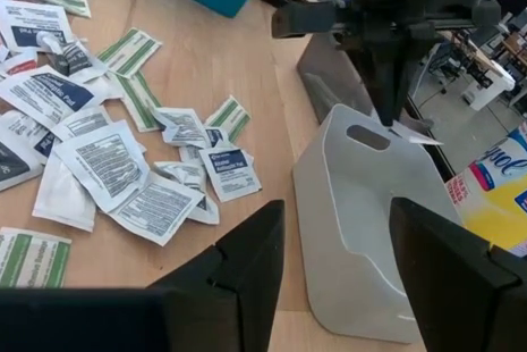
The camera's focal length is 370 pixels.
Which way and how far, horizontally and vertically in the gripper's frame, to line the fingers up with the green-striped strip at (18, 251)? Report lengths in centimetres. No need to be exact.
The alignment correction needed for the green-striped strip at (18, 251) in the gripper frame is 17cm to the left and 7cm down.
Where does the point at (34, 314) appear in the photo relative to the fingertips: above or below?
The point at (34, 314) appears below the fingertips in the photo.
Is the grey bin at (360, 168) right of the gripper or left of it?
Confirmed: right.
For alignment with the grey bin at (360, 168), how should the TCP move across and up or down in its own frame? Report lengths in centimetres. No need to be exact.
The in-plane displacement from the gripper axis to the grey bin at (360, 168) amounts to 6cm to the right and 12cm down.
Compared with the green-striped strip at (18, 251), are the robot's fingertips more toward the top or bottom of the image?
The robot's fingertips are nearer the top of the image than the green-striped strip at (18, 251).
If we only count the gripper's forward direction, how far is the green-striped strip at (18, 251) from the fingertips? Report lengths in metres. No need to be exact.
Close to 0.07m.
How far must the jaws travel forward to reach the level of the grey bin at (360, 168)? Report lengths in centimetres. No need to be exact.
30cm along the approach axis.
